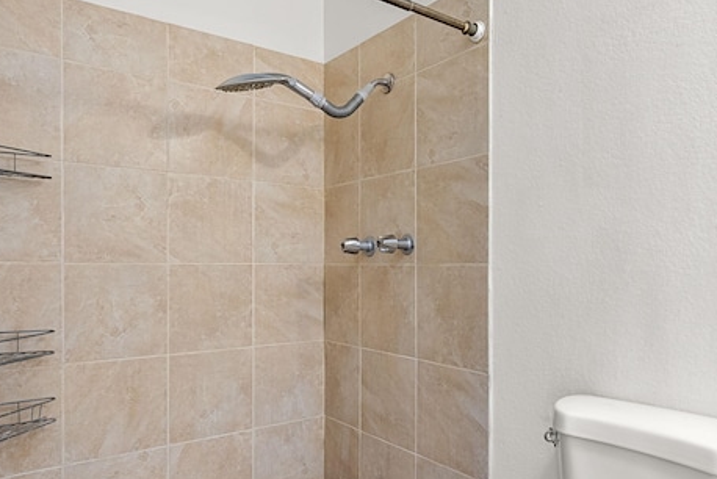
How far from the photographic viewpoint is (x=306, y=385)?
1.63 m

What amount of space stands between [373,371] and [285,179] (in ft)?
2.23

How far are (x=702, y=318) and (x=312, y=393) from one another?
1.20 meters

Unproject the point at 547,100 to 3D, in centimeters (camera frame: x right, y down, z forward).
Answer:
(39, -28, 100)

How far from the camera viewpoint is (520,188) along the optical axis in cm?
104

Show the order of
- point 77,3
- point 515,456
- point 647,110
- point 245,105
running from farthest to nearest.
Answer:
point 245,105 > point 77,3 > point 515,456 > point 647,110

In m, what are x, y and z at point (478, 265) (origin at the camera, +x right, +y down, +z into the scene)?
(0.28, 0.06, 1.13)

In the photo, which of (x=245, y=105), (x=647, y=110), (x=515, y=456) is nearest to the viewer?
(x=647, y=110)

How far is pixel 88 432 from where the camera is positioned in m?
1.27

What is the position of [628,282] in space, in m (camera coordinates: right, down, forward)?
(0.48, 0.08, 0.85)

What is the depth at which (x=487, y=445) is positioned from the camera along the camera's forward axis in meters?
1.08

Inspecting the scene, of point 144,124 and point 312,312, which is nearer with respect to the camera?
point 144,124

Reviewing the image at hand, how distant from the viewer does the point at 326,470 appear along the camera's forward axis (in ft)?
5.39

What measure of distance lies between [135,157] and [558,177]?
3.59 ft

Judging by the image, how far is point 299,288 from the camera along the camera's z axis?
164cm

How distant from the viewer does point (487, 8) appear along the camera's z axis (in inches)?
44.2

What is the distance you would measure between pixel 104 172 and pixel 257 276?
1.68ft

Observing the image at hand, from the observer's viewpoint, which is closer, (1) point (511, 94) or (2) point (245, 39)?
(1) point (511, 94)

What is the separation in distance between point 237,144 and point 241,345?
24.4 inches

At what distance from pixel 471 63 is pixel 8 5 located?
1.12 metres

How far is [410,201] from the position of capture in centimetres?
133

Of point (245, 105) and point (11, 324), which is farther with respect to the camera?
point (245, 105)

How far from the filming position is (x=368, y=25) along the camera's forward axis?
4.95 feet
